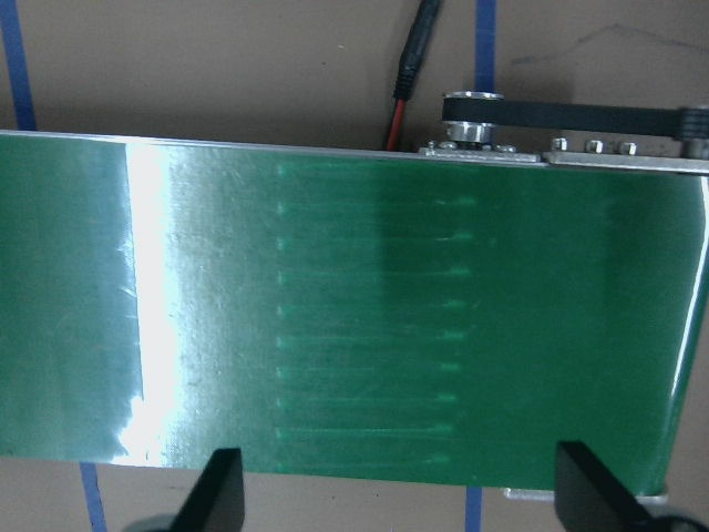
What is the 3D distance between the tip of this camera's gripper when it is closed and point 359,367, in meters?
0.072

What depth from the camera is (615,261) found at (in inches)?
8.49

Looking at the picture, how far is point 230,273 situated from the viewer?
0.724 ft

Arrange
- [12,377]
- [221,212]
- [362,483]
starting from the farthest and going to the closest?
[362,483], [12,377], [221,212]

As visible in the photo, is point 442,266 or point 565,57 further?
point 565,57

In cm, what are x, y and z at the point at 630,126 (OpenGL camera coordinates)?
(11.0, 5.5, -20.8)

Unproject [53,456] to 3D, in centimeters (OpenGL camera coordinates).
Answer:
(-14.5, -9.1, -24.0)

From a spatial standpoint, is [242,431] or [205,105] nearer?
[242,431]

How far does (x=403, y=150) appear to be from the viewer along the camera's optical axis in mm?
272

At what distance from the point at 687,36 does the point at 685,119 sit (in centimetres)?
8.6

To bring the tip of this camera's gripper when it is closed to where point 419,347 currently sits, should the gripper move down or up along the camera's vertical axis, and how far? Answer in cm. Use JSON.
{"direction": "up", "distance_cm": 2.2}

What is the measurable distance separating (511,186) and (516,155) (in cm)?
1.2

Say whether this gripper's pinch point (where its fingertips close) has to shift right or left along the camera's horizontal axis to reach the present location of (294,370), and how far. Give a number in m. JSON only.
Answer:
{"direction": "left", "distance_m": 0.041}

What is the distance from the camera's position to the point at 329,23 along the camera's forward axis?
0.847 feet

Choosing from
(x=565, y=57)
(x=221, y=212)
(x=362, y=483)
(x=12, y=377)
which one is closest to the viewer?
(x=221, y=212)

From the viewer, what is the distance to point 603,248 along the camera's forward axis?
0.214m

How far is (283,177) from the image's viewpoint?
21.0 cm

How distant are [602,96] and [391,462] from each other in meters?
0.212

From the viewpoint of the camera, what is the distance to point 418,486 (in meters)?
0.325

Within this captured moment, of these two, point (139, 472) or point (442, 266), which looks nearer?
point (442, 266)

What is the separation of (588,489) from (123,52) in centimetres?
27.8

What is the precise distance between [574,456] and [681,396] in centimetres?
13.2

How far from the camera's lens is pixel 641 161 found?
20.5 centimetres

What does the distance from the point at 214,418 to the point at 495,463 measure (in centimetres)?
13.2

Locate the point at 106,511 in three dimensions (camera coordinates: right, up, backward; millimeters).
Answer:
(-166, -163, -333)

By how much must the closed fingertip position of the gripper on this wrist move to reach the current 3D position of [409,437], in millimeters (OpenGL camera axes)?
(11, -20, -76)

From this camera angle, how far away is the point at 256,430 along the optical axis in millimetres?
237
